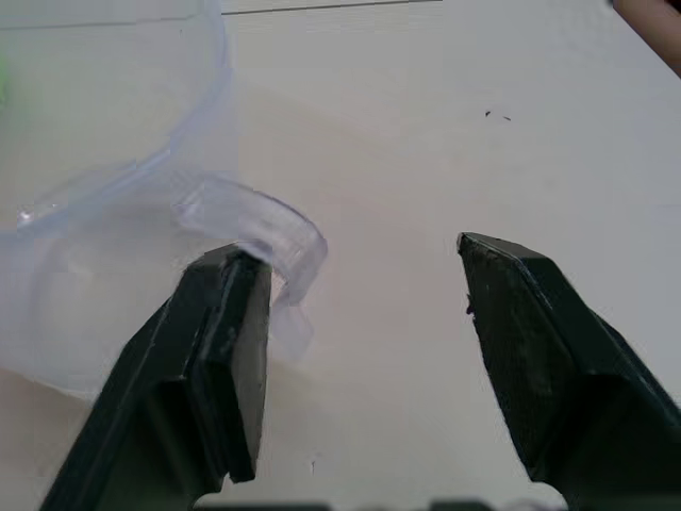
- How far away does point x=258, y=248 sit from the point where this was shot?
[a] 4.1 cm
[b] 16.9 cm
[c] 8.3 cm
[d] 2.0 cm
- [c] 8.3 cm
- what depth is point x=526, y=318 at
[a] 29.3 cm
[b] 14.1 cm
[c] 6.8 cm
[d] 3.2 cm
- [c] 6.8 cm
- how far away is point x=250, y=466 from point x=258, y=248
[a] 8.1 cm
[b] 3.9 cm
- [b] 3.9 cm
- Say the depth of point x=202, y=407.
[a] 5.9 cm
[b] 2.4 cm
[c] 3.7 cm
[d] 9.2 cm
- [a] 5.9 cm
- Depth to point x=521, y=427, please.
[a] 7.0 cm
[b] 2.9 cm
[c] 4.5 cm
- [a] 7.0 cm
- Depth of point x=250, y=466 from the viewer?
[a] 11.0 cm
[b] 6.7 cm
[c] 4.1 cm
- [b] 6.7 cm
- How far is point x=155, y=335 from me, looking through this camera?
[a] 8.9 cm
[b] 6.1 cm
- [b] 6.1 cm
